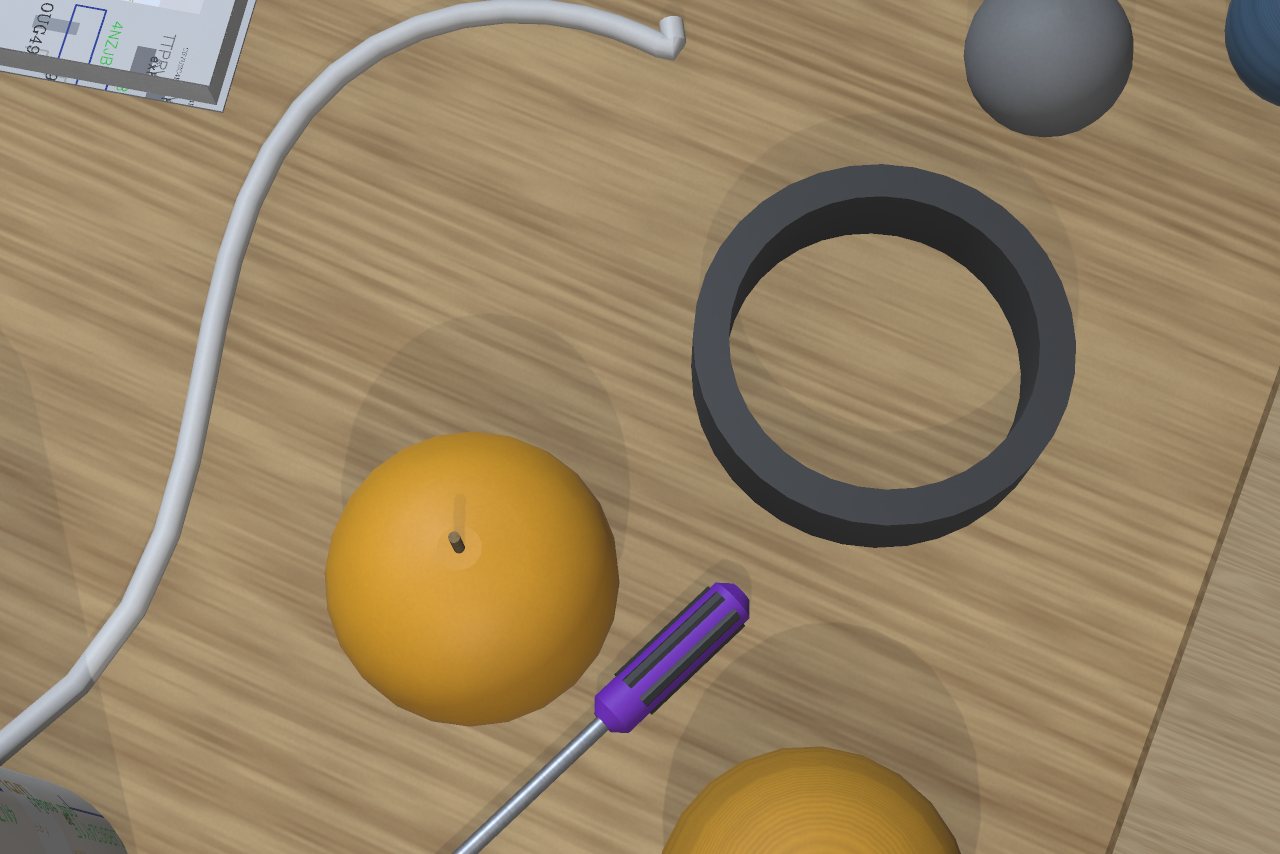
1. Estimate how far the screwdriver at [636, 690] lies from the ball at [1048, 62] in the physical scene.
About 7.3 inches
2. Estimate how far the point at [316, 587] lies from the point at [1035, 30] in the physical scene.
About 8.9 inches
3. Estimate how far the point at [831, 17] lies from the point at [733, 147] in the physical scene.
About 1.9 inches
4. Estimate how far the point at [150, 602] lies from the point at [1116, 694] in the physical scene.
About 9.4 inches
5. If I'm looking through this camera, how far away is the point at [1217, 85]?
About 19.0 inches
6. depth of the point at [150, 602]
About 17.4 inches
